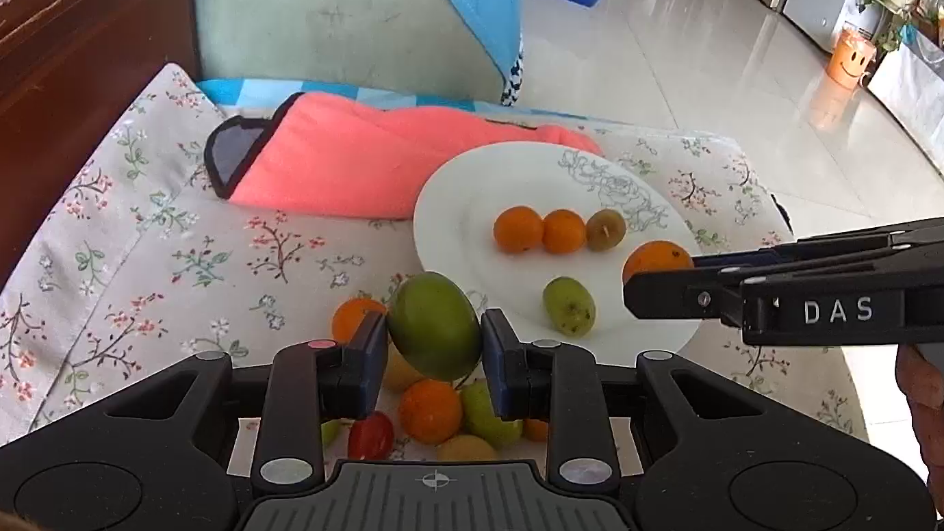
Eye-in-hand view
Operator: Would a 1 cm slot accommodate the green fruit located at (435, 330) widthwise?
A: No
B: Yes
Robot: A
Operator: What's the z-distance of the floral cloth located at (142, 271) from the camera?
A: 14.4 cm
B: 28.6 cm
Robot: B
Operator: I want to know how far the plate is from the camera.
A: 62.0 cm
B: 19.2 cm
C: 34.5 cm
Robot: C
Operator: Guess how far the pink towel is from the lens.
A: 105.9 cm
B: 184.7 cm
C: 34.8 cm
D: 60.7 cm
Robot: C
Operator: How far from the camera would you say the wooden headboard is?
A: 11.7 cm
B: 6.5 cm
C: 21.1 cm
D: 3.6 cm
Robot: C
